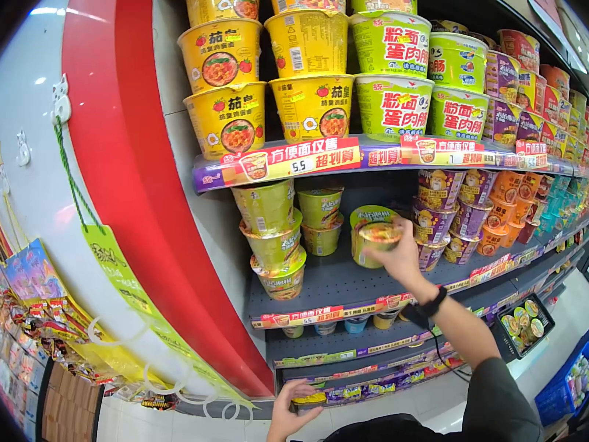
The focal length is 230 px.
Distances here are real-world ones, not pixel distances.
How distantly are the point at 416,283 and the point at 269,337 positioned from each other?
60.4 centimetres

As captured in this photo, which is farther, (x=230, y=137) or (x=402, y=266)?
(x=402, y=266)

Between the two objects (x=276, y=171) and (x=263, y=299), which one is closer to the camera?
(x=276, y=171)

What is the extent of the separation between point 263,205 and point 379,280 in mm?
376

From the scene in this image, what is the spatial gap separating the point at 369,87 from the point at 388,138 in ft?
0.286

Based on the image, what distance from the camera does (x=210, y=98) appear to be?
258mm

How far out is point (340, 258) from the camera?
0.719 meters

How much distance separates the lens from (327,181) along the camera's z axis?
0.619m

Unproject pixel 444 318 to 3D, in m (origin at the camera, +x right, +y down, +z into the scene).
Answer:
(0.282, 0.182, 0.327)

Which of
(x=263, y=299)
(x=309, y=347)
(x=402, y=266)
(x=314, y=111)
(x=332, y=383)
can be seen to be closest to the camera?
(x=314, y=111)

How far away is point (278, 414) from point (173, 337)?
26.6cm

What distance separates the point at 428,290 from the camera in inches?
14.22

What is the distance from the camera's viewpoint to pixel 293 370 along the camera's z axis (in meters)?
0.828

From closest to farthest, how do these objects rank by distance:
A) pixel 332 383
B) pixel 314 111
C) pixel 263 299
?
1. pixel 314 111
2. pixel 263 299
3. pixel 332 383

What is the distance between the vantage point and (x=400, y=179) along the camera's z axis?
1.254 meters

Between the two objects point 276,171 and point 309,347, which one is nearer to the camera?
point 276,171

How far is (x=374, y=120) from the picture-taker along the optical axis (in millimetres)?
318

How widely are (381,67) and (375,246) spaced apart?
343mm

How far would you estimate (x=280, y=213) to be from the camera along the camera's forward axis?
437mm

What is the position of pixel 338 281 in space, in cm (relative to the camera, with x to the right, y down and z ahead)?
(11.8, 16.3, 58.4)

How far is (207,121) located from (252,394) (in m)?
0.901

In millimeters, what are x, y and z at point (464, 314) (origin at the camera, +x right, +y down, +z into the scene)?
(318, 174, 307)

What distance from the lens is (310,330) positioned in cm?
75.6
